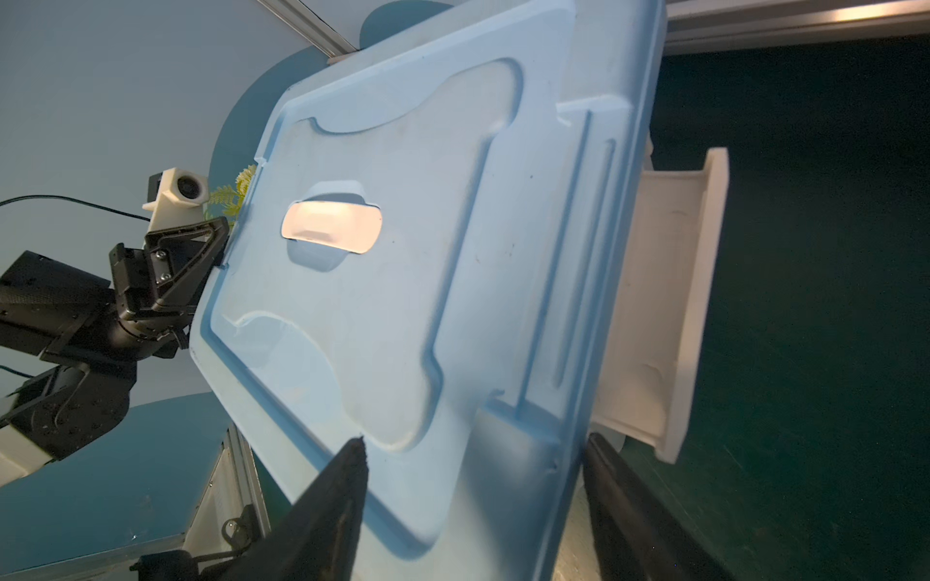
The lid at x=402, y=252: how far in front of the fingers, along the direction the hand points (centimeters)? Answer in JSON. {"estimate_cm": 7}
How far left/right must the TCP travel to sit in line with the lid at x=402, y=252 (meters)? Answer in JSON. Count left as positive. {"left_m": 0.03}
